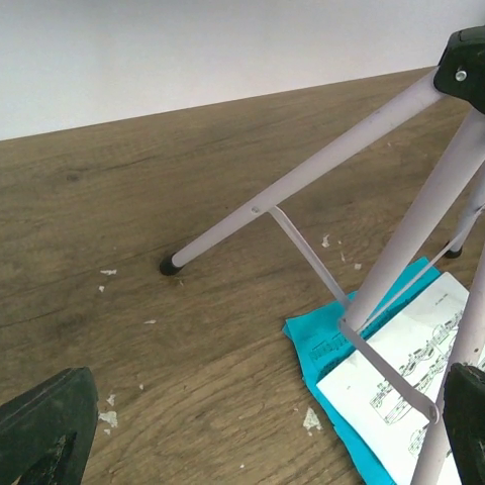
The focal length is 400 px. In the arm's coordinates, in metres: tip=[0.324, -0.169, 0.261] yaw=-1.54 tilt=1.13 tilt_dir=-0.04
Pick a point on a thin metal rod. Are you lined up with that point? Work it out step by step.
Thin metal rod: pixel (421, 95)
Where the gripper would land if lowered vertically: below the picture
Offset right in the picture ≈ 0.070 m
Offset up in the picture ≈ 0.135 m
Picture right, in the arm's axes = (cos(yaw), sin(yaw)) = (cos(-1.54), sin(-1.54)) = (0.031, -1.000)
Picture up, in the arm's axes = (-sin(yaw), cos(yaw)) = (1.000, 0.031)
Move = offset right · picture right + offset up · picture up = 0.070 · (0.031, -1.000) + 0.135 · (1.000, 0.031) = (0.137, -0.066) m
Goal = tip + move = (0.324, -0.169) + (0.137, -0.066) = (0.461, -0.235) m
Length of the move = √(0.137² + (-0.066)²) = 0.152 m
Lined up (within 0.02 m)? 0.152 ≥ 0.02, so no
